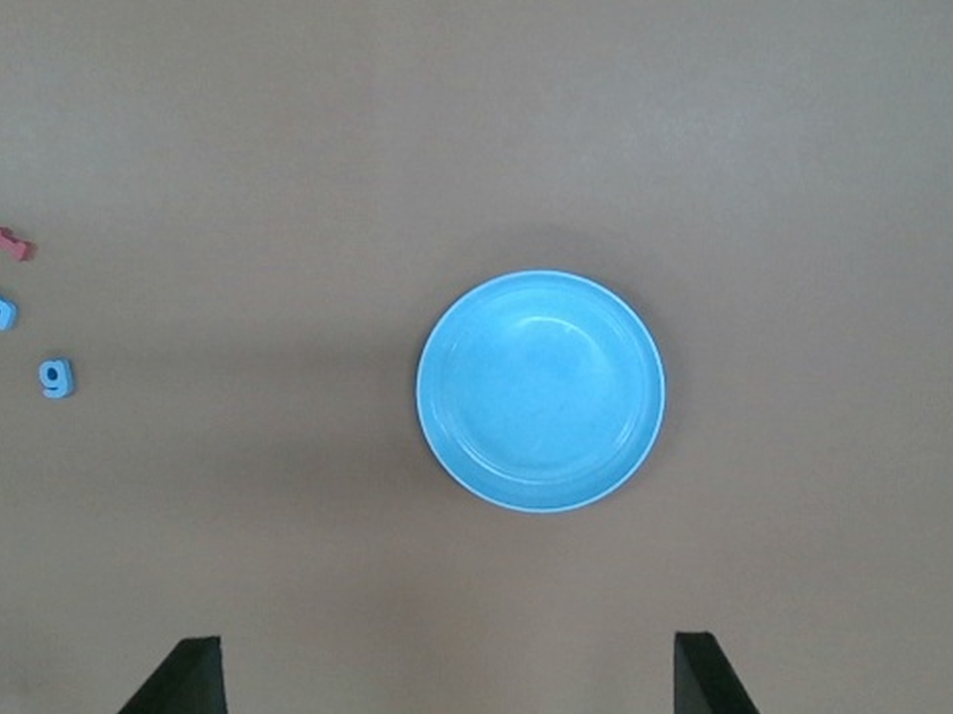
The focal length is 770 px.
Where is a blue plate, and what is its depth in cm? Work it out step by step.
Position in the image: (540, 390)
Opposite edges: (416, 392), (665, 392)
Apparent span = 665 - 416 = 249 px
Physical span ≈ 19.8 cm
Depth = focal length × physical span / apparent span = 770 × 19.8 / 249 = 61.2 cm
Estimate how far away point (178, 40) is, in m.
0.599
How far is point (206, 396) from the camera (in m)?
0.655
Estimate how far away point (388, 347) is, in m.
0.636
